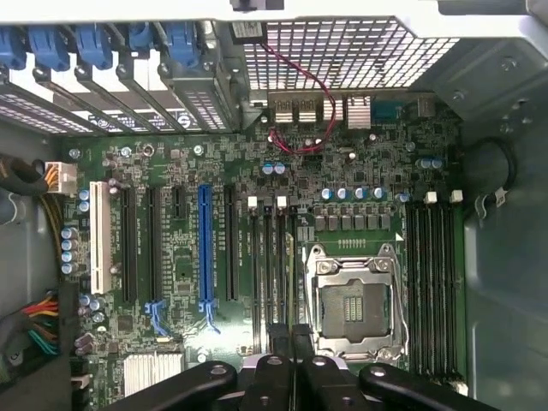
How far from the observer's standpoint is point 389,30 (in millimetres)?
159

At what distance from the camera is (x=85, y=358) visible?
0.877 ft

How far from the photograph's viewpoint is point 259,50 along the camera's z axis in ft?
0.578

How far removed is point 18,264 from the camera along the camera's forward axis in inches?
9.10

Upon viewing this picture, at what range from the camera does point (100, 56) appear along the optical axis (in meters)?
0.152

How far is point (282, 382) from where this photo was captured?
0.087 m

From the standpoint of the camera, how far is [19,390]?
0.198m

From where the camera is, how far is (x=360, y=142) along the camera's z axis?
272 mm

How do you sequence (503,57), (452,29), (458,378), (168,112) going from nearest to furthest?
(452,29), (503,57), (168,112), (458,378)

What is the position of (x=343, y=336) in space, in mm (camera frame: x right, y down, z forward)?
(56, 101, 266)

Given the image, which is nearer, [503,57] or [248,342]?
[503,57]

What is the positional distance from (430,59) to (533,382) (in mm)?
204

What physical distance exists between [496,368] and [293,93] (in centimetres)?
24.4

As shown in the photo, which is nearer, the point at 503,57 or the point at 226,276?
the point at 503,57

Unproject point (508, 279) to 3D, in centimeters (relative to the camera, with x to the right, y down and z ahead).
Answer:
(15.8, 4.7, 22.5)

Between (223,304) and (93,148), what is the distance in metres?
0.164

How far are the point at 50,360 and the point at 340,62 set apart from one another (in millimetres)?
272
